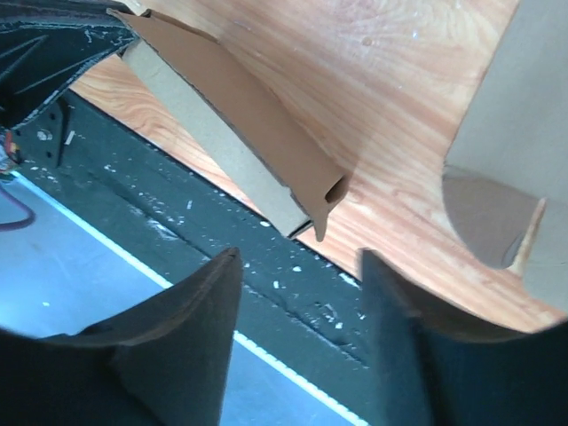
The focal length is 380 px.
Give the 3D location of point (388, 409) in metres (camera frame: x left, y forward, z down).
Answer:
(-0.026, 0.095, 0.050)

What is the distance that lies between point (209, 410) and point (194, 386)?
1.8 centimetres

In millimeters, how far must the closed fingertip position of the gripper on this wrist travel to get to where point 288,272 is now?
162

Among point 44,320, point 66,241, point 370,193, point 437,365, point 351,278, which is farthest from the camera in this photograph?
point 44,320

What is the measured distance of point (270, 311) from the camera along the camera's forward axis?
329 mm

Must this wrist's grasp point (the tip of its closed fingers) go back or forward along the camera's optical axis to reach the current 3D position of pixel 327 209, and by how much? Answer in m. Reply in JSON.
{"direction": "forward", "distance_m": 0.038}

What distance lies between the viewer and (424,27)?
0.680 feet

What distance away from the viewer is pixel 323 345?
1.044ft

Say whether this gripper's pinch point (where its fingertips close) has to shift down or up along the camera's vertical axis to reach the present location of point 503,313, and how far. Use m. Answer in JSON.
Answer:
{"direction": "down", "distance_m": 0.051}

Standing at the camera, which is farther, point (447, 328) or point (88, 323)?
point (88, 323)

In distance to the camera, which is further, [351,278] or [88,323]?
[88,323]

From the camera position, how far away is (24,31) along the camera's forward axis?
0.156m

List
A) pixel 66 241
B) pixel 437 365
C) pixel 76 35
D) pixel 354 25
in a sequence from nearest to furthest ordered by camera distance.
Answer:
pixel 437 365 → pixel 76 35 → pixel 354 25 → pixel 66 241

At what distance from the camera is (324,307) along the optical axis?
30.7cm

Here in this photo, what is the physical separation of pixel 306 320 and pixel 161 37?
234 millimetres

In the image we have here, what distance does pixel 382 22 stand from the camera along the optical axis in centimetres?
21.5

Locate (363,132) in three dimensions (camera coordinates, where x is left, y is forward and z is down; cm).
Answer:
(-5.2, 24.4, -5.2)

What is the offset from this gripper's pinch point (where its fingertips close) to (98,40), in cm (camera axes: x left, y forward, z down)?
(8.4, 2.4, -9.5)

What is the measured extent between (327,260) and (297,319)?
64mm

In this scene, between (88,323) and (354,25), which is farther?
(88,323)

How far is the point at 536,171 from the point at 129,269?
0.356 m

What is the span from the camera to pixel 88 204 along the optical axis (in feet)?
1.229

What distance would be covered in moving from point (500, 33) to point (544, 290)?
0.499 ft

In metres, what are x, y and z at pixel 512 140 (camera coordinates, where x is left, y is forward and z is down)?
(-0.129, 0.207, -0.041)

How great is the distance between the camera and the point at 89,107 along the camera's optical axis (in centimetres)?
33.4

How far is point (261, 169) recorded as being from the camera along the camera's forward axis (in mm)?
174

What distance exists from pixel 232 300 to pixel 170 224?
233mm
